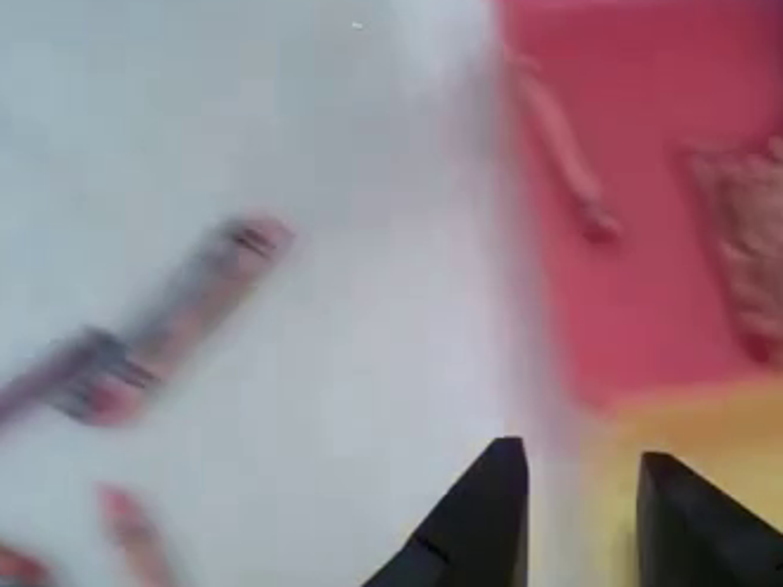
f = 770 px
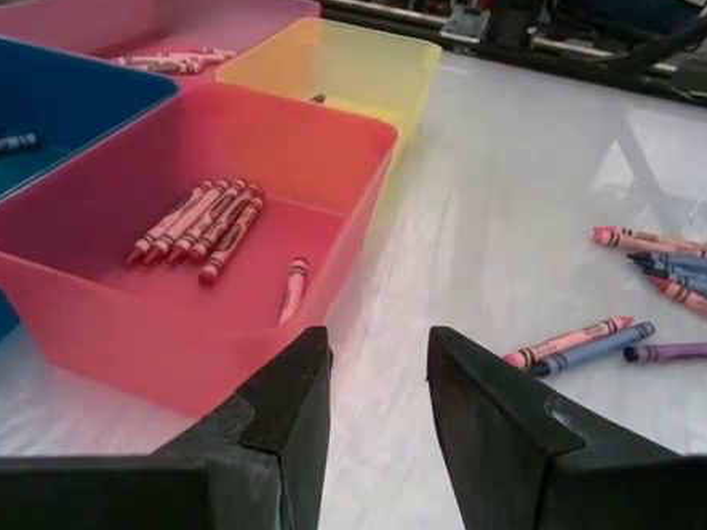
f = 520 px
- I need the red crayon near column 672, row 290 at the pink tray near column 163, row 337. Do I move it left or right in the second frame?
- left
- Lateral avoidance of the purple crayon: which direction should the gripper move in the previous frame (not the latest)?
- right
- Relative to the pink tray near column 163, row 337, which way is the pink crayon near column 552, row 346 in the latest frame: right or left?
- right
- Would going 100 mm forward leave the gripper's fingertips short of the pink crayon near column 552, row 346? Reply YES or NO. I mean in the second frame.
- YES
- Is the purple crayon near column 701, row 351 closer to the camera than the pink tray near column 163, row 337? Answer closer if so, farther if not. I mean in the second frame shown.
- farther
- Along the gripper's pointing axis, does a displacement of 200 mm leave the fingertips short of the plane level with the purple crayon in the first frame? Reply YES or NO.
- NO
